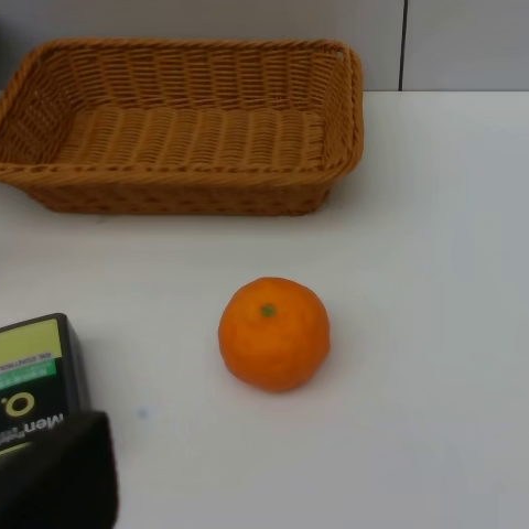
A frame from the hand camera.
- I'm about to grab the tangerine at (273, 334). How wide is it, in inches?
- 2.8 inches
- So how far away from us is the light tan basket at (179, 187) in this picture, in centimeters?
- 50.9 centimeters
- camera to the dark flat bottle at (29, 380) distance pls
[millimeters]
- 404 millimeters
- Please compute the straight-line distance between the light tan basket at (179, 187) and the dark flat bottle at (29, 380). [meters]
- 0.179 meters
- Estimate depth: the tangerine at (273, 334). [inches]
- 15.8 inches
